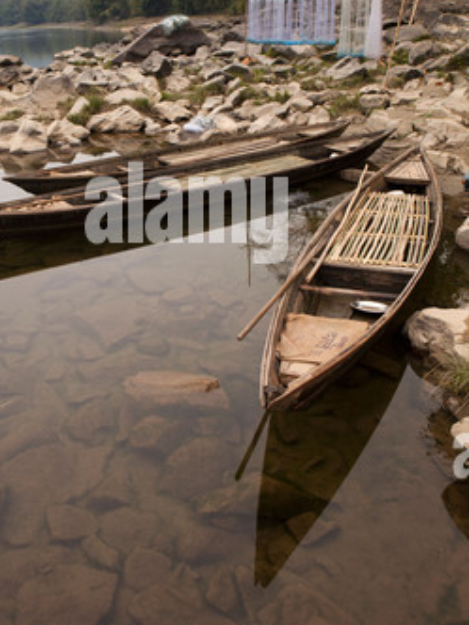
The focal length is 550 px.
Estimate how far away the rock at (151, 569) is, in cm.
362.3
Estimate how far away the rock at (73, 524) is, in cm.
397.3
